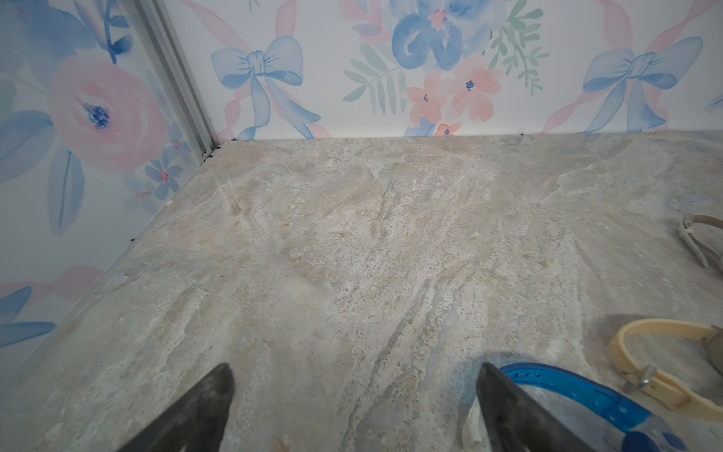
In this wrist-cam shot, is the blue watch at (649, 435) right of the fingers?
yes
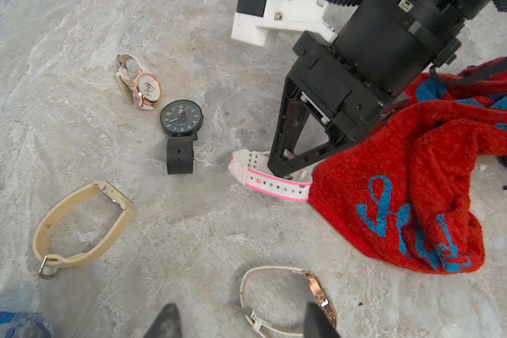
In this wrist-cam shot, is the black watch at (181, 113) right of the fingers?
no
